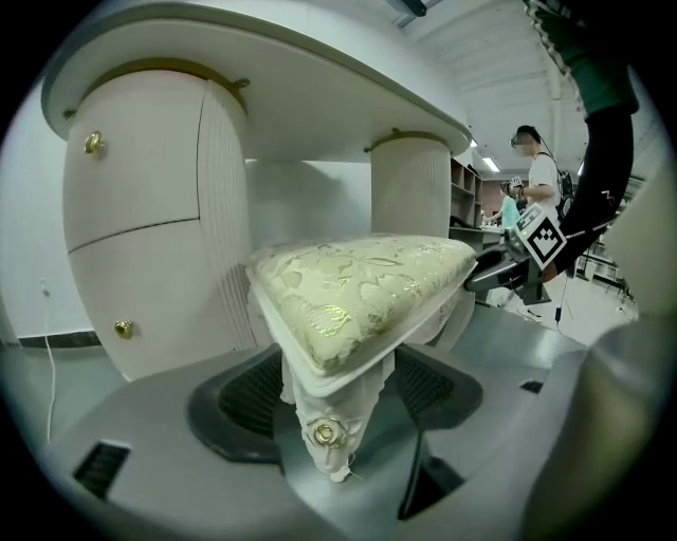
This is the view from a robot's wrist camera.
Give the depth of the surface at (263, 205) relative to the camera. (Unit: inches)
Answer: About 24.3 in from the camera.
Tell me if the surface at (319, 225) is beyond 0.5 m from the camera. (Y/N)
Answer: Y
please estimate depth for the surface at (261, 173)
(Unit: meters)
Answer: I'd estimate 0.575 m.
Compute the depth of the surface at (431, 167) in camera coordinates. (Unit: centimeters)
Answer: Approximately 38.4 cm.
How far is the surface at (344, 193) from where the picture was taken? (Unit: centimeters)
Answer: 78.0 cm from the camera.
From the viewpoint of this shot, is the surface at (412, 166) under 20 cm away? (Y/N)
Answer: N
